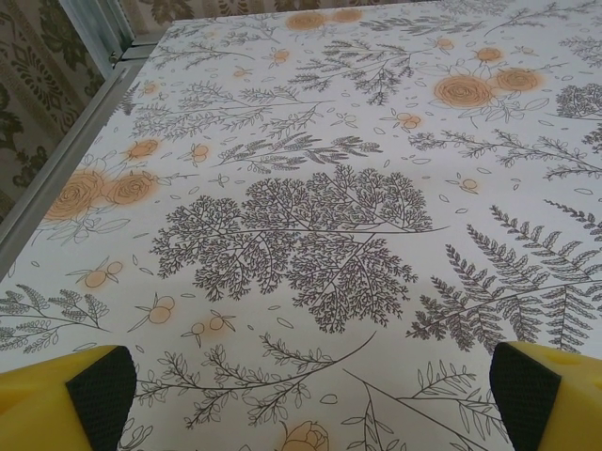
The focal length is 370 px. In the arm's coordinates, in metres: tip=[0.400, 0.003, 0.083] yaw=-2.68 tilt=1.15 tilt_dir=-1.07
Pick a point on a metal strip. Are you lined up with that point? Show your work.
Metal strip: pixel (56, 178)
Spot straight below the gripper: (327, 420)
Gap right in the picture ≈ -0.194 m
Gap up in the picture ≈ 0.167 m
Picture right, in the arm's axes = (cos(yaw), sin(yaw)) = (cos(-2.68), sin(-2.68)) = (-0.895, -0.445)
Picture up, in the arm's axes = (-sin(yaw), cos(yaw)) = (0.445, -0.895)
Move = gap right × picture right + gap up × picture up = -0.194 × (-0.895, -0.445) + 0.167 × (0.445, -0.895) = (0.248, -0.063) m
New position = tip + move = (0.400, 0.003) + (0.248, -0.063) = (0.648, -0.060) m
Length of the move = √(0.248² + (-0.063)²) = 0.256 m
Lined up (within 0.02 m)? 0.256 ≥ 0.02, so no
